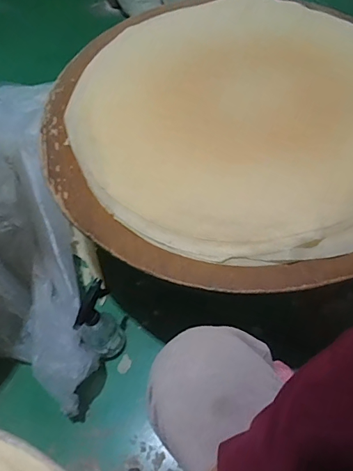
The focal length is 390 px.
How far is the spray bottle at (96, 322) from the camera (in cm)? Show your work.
Opposite edges: (85, 290), (114, 359)
Real span: about 14.5 cm
Span in the image = sqrt((114 - 85)^2 + (359 - 290)^2) = 75 px
Depth = focal length * real span / span in the image = 390 * 14.5 / 75 = 75.4 cm
